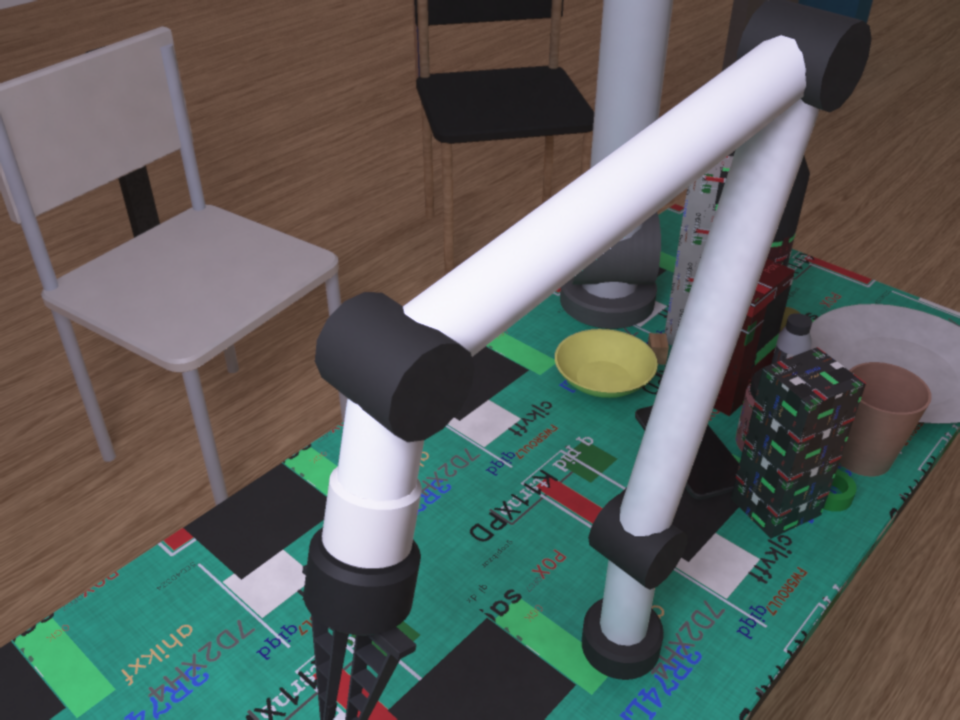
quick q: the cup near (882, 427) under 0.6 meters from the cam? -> no
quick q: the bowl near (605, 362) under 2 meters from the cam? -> yes
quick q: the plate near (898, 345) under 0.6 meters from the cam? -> no
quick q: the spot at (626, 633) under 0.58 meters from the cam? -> no
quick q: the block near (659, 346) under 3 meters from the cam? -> yes
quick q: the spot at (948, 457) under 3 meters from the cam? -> yes
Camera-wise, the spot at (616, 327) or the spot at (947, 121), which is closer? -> the spot at (616, 327)
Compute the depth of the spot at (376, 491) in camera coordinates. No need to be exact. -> 0.5 meters
